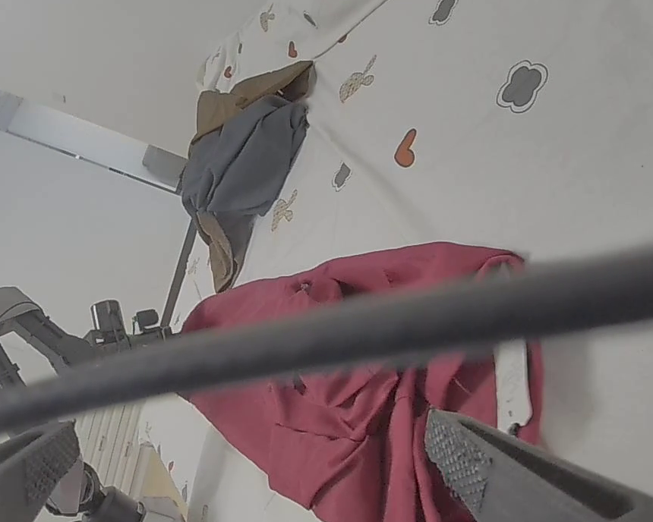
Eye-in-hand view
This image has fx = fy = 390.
distance camera the surface at (561, 173)
Give it in cm. Format: JSON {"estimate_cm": 24.3}
How far from the camera would you say the surface at (512, 168) is (cm)? Format: JSON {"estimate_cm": 28.1}
I'm wondering how far the surface at (581, 406) is from the surface at (561, 173). Give it in cm. Format: JSON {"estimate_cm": 14.3}
What's the length of the vector from the surface at (62, 16) to the surface at (512, 168) (cm)? Format: JSON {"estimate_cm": 188.0}
What's the camera depth reading for the surface at (581, 406) (cm)? Format: JSON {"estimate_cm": 19.0}
How far are the surface at (594, 183) and the surface at (42, 196) from each other (cm)? Format: JSON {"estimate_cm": 341.8}
